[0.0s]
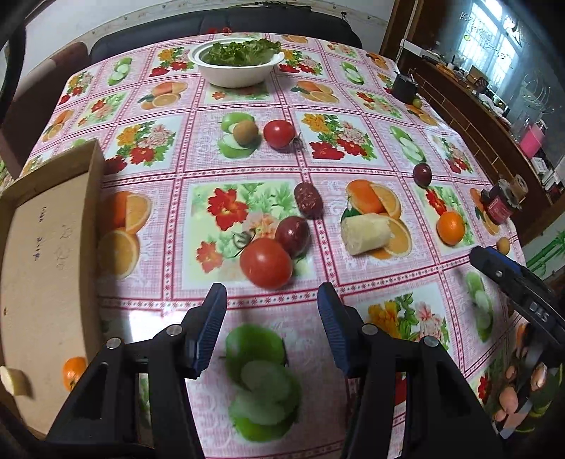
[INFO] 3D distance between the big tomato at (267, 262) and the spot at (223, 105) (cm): 23
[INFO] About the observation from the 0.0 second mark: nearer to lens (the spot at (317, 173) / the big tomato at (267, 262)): big tomato at (267, 262)
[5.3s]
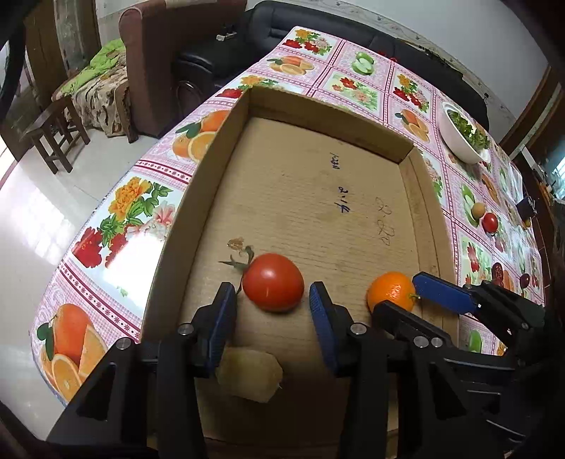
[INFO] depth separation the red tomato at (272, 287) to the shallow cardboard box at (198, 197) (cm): 2
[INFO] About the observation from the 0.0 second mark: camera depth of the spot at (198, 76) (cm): 29
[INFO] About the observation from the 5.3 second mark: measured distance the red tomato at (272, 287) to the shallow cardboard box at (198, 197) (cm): 7
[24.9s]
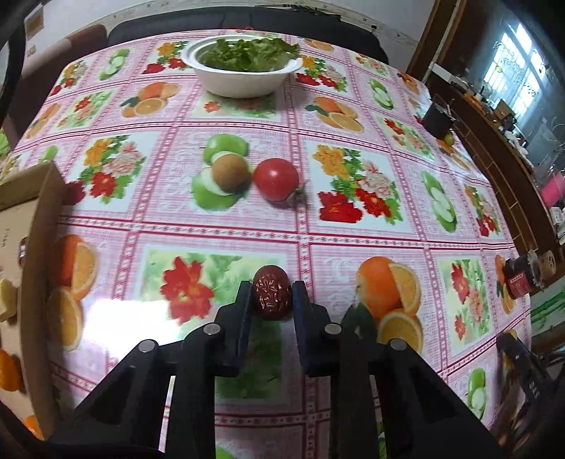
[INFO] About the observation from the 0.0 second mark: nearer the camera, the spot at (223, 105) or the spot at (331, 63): spot at (223, 105)
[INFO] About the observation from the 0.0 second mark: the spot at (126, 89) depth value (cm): 26
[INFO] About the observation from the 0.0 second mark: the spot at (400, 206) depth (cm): 20
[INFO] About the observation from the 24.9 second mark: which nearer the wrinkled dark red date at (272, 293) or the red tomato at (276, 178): wrinkled dark red date
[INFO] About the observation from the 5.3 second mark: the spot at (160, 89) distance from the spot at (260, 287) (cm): 133
